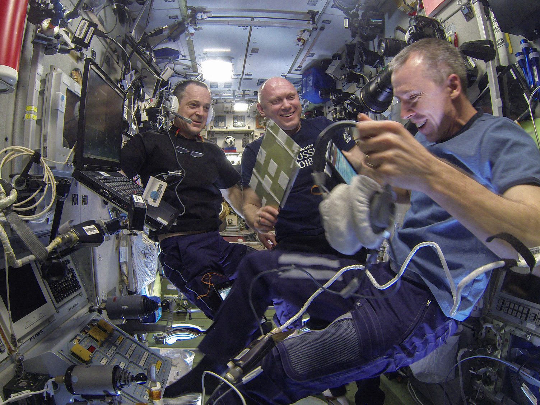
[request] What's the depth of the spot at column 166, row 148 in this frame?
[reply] The depth is 144.4 cm.
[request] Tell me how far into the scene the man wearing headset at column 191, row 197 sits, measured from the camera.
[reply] The camera is 145.5 cm from the man wearing headset at column 191, row 197.
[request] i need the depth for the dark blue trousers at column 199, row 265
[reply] It's about 128.1 cm away.
